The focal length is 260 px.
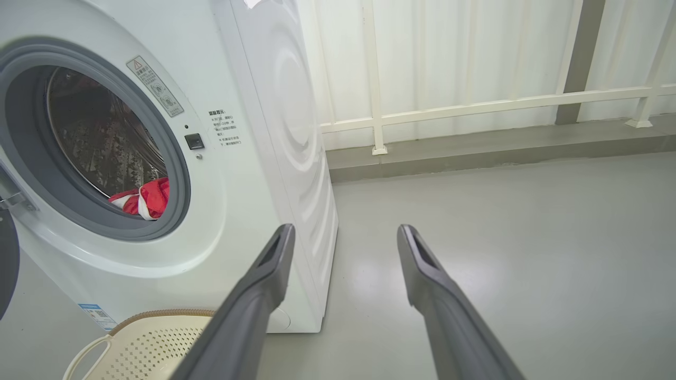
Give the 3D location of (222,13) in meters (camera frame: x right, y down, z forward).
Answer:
(-0.131, -0.202, 0.288)

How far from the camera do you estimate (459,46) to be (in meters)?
1.023

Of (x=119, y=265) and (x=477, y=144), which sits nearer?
(x=119, y=265)

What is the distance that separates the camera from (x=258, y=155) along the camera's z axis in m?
0.355

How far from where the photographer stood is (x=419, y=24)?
3.262ft

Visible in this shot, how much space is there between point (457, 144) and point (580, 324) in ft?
2.746

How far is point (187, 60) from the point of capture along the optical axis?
30.0 centimetres

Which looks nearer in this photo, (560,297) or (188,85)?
(188,85)

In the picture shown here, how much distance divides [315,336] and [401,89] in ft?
3.305

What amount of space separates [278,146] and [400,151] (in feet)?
2.955

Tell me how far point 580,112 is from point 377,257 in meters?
1.167

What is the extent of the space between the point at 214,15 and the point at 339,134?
3.346 feet

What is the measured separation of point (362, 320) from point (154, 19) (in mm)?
640

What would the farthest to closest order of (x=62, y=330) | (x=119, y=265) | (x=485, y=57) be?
(x=485, y=57) > (x=62, y=330) > (x=119, y=265)

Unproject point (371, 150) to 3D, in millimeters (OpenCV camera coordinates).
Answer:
(168, -198, 1275)

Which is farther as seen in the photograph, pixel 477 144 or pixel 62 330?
pixel 477 144

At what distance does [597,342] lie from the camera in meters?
0.453

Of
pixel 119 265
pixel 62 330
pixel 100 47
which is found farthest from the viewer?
pixel 62 330

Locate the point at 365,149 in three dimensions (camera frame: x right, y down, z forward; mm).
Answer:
(141, -203, 1291)

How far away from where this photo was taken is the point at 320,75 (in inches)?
44.16

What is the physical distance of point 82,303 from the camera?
0.590 m

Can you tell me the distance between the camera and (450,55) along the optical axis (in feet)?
3.427

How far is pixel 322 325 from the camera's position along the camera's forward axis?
0.599 meters
